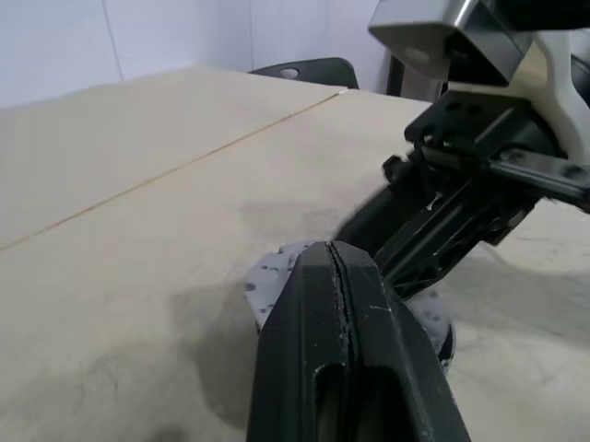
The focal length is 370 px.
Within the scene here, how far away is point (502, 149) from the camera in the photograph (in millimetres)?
134

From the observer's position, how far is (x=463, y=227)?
0.468ft

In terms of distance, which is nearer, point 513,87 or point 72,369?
point 513,87

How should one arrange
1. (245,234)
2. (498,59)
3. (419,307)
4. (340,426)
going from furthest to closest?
(245,234), (419,307), (498,59), (340,426)

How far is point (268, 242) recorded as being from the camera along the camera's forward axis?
27.0 cm

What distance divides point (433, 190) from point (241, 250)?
0.488 ft

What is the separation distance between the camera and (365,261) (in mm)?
80

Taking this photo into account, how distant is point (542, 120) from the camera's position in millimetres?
136

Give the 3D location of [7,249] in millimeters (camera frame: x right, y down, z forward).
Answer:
(-215, 18, 267)

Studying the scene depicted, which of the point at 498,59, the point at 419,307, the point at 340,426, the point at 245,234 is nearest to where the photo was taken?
the point at 340,426

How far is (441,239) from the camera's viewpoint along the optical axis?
14.1 centimetres

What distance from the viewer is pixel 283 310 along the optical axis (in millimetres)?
71

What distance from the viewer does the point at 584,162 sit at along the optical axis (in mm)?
136

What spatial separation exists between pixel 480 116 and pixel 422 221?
4.6 centimetres

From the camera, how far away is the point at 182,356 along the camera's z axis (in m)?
0.190

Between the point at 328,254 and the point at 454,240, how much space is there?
8.3 centimetres

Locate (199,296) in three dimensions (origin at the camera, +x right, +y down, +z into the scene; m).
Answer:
(-0.059, 0.045, 0.225)

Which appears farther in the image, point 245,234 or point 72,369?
point 245,234

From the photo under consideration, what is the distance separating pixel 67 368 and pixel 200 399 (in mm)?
75

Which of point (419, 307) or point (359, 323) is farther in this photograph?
point (419, 307)

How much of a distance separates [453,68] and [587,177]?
57 millimetres

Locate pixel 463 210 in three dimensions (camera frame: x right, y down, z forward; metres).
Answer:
(0.066, -0.006, 0.142)

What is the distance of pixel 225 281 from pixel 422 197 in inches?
5.35
